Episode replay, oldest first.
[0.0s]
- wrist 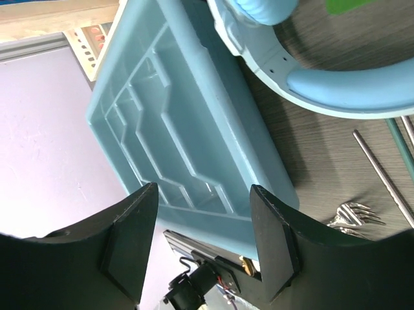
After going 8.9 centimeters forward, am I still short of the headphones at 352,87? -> no
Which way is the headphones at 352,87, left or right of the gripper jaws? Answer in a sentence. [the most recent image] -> That's right.
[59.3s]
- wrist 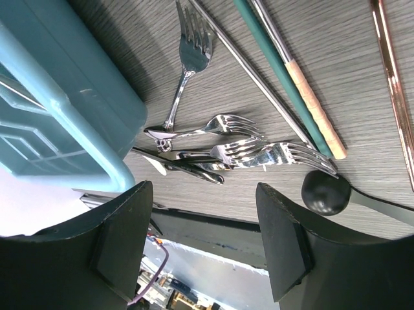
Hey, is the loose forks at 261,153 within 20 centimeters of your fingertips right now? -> yes
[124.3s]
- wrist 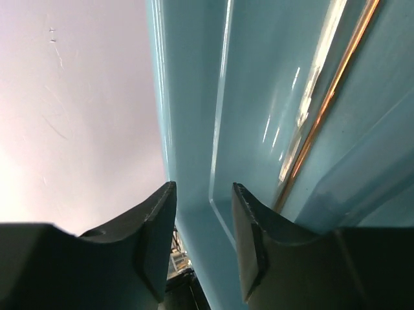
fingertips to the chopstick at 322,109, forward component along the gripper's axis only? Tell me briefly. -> Approximately 3.7 centimeters.
